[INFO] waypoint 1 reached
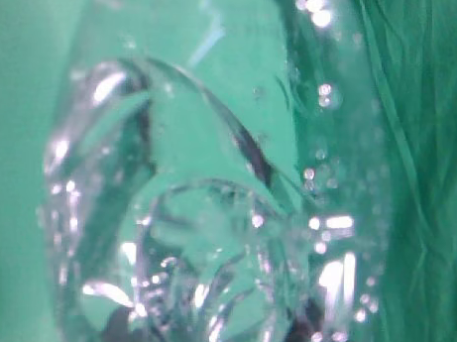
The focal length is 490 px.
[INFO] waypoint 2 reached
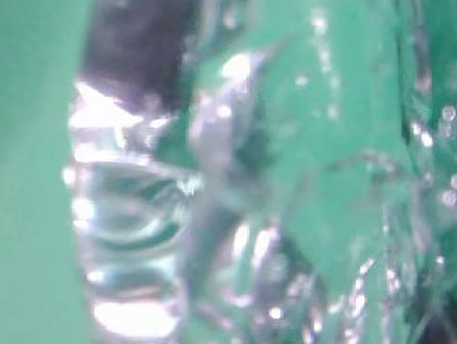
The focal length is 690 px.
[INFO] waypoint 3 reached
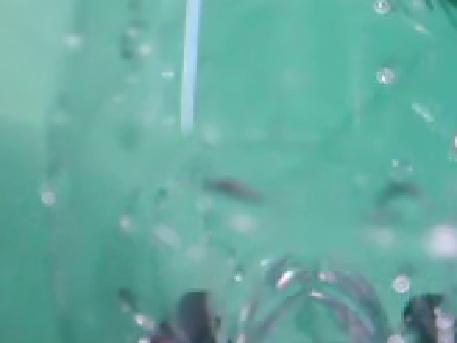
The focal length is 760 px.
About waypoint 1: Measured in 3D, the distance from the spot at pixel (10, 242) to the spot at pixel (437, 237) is 11.2 inches.
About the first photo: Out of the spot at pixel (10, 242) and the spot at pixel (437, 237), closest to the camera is the spot at pixel (10, 242).
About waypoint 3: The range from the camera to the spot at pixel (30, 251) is 13.7 inches.
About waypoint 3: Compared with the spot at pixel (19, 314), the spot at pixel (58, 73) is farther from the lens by 3.5 inches.
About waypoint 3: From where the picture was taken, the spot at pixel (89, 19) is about 16.8 inches away.
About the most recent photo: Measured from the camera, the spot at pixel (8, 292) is 13.3 inches away.
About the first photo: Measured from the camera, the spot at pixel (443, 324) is 13.8 inches away.
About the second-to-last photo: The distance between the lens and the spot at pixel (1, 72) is 7.9 inches.
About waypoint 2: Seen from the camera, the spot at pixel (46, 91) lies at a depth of 8.5 inches.
